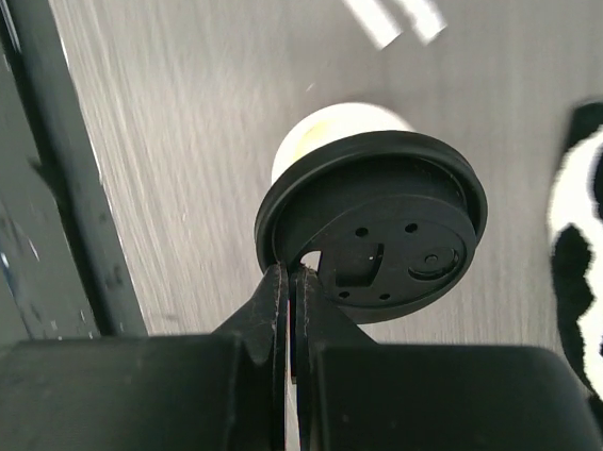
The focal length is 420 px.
Next, the distance between the surface at (592, 167) and the surface at (113, 160).
[A] 248 millimetres
[B] 373 millimetres
B
Could you check if the surface at (113, 160) is closer to the camera than 240 millimetres?
[A] No
[B] Yes
A
How far back from the lens is the surface at (503, 264)?
[A] 359 millimetres
[B] 552 millimetres
A
Please report how much more distance separates the camera from the surface at (592, 167) than from the surface at (333, 423).
[A] 506 millimetres
[B] 284 millimetres
B
what is distance between the surface at (359, 160) and the surface at (503, 264)
[A] 419 millimetres
[B] 132 millimetres
[C] 194 millimetres
[D] 285 millimetres
D
